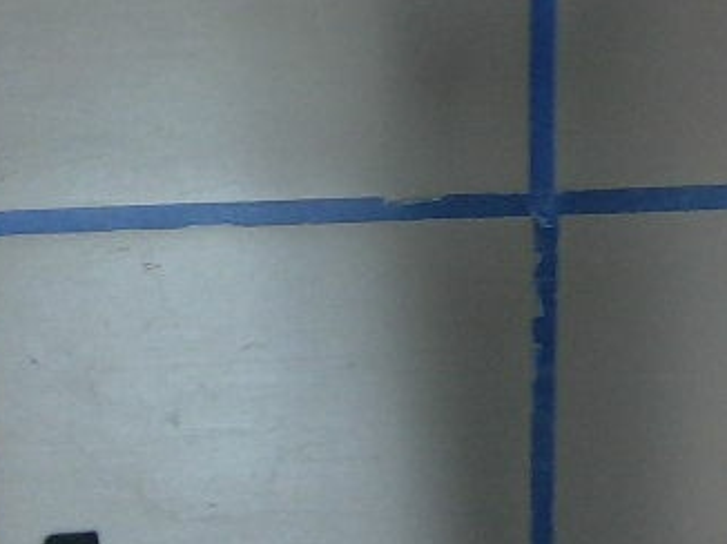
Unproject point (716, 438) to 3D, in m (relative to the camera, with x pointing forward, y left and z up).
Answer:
(0.441, -0.146, -0.068)

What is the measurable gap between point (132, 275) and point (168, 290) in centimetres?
1.6

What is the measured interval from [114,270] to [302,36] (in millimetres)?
122

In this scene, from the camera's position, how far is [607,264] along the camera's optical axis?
1.382ft

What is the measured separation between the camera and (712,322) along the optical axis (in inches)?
16.85

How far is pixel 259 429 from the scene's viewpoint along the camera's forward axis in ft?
1.44

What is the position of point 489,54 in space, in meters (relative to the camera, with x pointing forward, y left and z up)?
(0.398, -0.049, 0.085)

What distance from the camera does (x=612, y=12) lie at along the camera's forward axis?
395 mm

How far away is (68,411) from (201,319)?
0.07m

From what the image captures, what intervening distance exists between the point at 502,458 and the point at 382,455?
0.165 feet

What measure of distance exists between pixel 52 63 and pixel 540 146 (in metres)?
0.20

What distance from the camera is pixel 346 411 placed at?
0.44 m

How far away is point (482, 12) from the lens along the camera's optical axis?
39.4 centimetres

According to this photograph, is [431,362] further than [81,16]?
Yes

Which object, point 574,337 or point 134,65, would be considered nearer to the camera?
point 134,65

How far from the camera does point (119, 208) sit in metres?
0.41

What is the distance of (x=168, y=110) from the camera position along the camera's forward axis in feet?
1.32

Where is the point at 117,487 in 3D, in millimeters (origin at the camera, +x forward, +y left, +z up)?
(444, 104, -90)

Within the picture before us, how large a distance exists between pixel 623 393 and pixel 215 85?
0.21m

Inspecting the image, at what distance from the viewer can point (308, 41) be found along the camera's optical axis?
39.6cm
